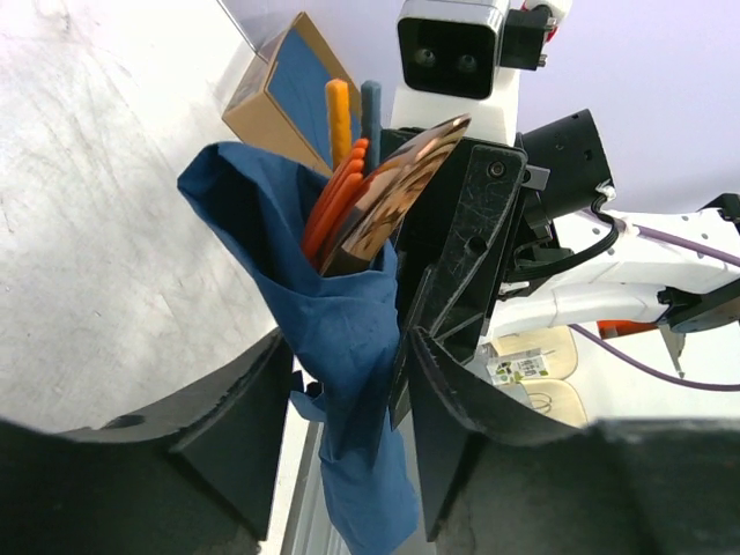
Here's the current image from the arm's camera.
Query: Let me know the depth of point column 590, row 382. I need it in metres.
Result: 2.19 metres
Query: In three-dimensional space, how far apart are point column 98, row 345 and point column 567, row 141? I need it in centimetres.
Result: 31 centimetres
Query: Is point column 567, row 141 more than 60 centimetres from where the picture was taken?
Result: nope
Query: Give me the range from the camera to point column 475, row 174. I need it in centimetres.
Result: 19 centimetres
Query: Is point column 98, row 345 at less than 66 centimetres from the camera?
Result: yep
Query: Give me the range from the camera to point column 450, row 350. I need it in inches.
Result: 9 inches
